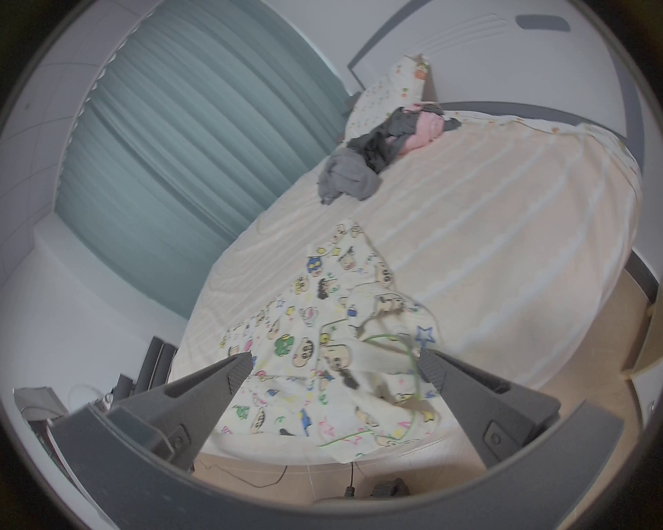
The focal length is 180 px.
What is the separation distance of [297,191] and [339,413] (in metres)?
1.099

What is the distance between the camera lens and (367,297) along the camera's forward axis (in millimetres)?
238

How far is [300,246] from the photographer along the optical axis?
0.534m

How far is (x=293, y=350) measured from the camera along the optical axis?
12.03 inches

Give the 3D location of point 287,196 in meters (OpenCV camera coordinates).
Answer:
(-0.293, -0.463, 1.134)

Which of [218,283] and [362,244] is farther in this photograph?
[218,283]

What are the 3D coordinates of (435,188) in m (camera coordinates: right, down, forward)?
(0.216, -0.158, 0.321)

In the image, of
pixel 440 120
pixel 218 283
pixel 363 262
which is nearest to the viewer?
pixel 363 262

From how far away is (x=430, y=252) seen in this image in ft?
0.830

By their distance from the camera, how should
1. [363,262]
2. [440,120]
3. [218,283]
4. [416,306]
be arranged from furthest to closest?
1. [218,283]
2. [440,120]
3. [363,262]
4. [416,306]

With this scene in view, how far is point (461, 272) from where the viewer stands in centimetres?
20.4

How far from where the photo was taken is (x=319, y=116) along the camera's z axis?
127.8 centimetres

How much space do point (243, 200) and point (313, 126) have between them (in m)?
0.915

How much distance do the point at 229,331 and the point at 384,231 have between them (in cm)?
53.7

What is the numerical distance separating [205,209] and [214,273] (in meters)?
0.675

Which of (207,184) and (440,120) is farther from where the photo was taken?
(207,184)

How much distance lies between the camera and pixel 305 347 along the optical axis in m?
0.293

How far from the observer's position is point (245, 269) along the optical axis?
2.526 ft

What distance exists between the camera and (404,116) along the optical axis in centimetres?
45.8

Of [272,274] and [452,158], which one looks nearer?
[452,158]

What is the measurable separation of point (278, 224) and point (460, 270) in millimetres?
763

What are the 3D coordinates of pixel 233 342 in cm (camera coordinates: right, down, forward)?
(-28.3, 22.3, 45.2)

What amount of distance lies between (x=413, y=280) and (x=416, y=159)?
0.391 metres
